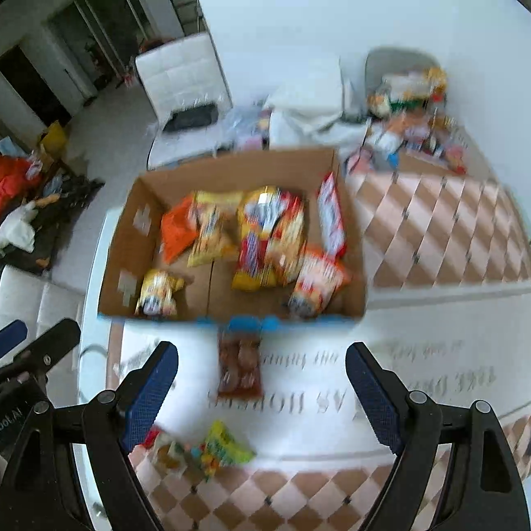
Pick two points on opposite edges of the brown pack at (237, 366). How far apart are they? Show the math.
Physical size ≈ 5.9 cm
Edge pixels: (219, 366), (260, 366)
Size in the image = 260 − 219 = 41 px
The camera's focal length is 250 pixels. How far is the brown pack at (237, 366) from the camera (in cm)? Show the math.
Distance from the camera = focal length × physical size / size in the image = 250 × 5.9 / 41 = 36.0 cm
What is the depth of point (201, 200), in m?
0.394
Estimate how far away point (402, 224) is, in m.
0.383
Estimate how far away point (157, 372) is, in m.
0.089
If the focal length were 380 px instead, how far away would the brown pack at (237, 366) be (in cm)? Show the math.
Distance from the camera = focal length × physical size / size in the image = 380 × 5.9 / 41 = 54.7 cm
